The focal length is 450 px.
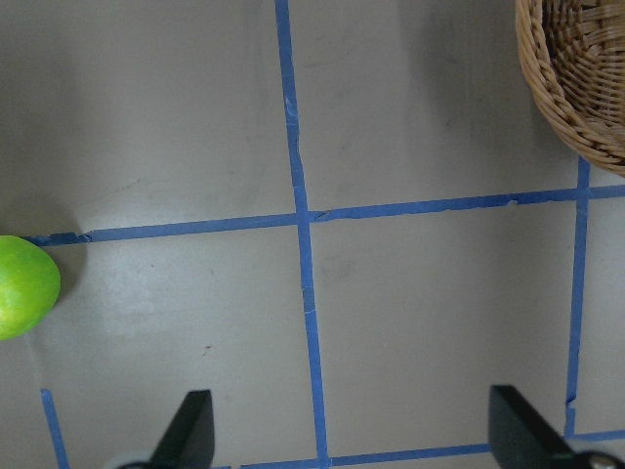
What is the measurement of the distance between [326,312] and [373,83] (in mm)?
194

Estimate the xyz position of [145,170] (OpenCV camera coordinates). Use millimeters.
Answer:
(-136, -52, 365)

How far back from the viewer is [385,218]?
37.9 centimetres

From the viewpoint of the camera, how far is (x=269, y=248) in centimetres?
38.3

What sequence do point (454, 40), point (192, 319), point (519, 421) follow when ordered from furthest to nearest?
point (192, 319) > point (454, 40) > point (519, 421)

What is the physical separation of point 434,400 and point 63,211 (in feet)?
1.192

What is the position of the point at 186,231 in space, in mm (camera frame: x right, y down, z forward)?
(-107, -3, 377)

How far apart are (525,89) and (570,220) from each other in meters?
0.117

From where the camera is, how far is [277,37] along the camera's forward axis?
0.345 m

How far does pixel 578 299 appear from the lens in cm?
40.1

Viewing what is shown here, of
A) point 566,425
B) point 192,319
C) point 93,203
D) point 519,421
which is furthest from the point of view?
point 566,425

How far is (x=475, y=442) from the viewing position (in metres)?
0.432

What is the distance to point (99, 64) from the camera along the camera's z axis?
0.346m

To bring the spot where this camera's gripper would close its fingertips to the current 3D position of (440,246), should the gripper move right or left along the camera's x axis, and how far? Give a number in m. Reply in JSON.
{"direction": "right", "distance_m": 0.096}

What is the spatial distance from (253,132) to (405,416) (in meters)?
0.291

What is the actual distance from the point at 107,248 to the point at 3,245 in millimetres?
73

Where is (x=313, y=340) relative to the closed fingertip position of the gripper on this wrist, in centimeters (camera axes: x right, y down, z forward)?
(-1.2, 3.6, 24.3)

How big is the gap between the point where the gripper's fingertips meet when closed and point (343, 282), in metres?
0.232

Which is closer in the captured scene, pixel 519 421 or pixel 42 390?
pixel 519 421

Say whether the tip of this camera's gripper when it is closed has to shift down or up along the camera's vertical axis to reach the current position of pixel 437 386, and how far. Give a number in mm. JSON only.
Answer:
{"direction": "down", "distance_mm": 82}

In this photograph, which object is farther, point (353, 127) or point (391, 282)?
point (391, 282)

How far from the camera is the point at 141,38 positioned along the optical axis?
0.342 meters

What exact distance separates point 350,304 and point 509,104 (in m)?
0.209

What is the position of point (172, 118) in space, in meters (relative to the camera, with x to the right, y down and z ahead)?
(-0.112, -0.091, 0.357)

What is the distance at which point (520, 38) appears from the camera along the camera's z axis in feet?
0.950

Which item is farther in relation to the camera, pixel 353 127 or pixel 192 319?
pixel 192 319

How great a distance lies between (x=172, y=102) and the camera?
35.4cm
